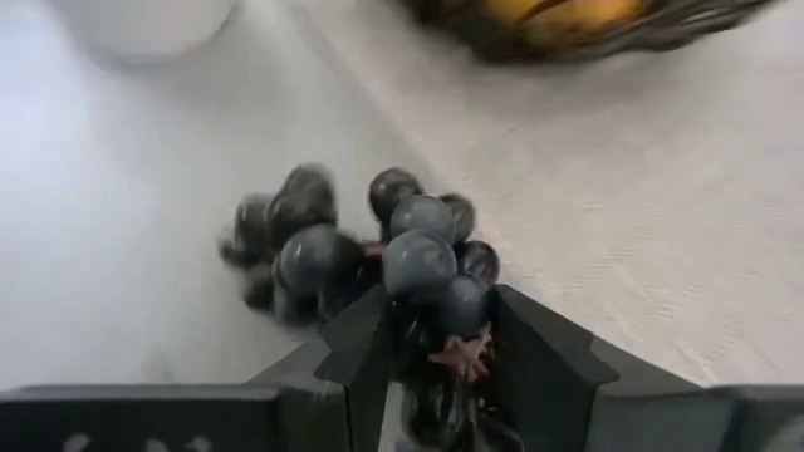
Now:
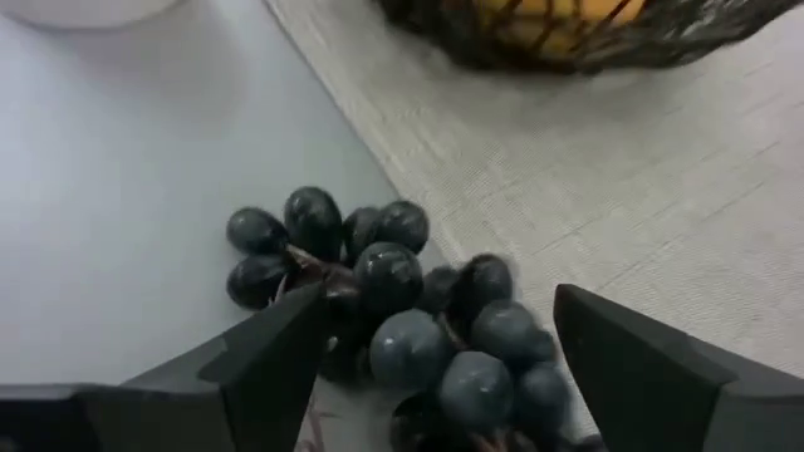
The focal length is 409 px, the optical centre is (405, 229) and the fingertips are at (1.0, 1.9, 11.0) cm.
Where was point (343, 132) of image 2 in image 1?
[386, 131]
